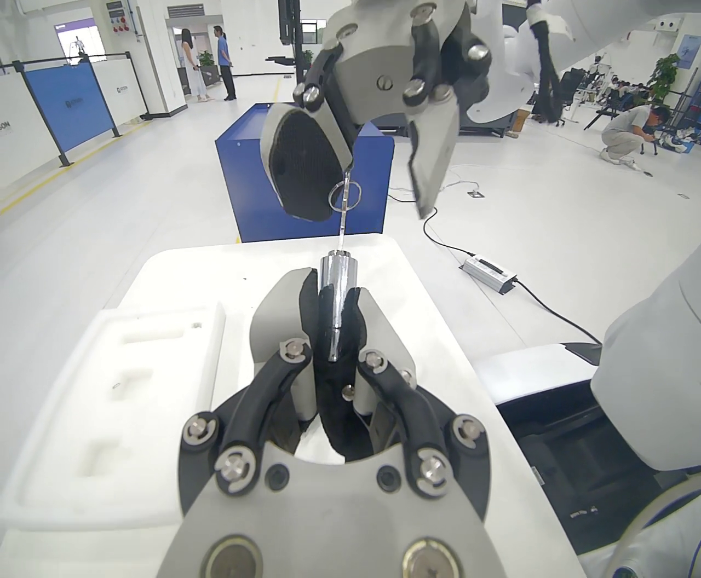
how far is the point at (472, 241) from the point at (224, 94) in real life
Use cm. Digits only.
716
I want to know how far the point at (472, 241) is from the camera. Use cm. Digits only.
180
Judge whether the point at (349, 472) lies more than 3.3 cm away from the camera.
yes
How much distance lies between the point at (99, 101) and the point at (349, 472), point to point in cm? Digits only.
579
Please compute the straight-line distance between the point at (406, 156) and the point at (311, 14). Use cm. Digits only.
436
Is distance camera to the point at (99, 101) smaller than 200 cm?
no
